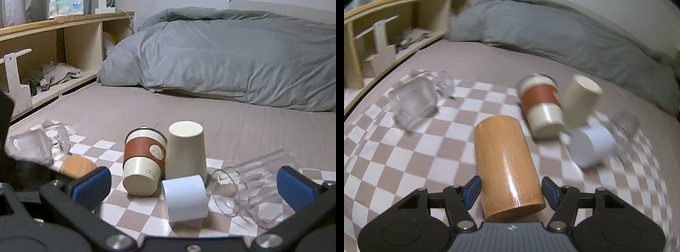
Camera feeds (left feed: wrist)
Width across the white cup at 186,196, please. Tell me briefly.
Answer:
roughly 0.055 m
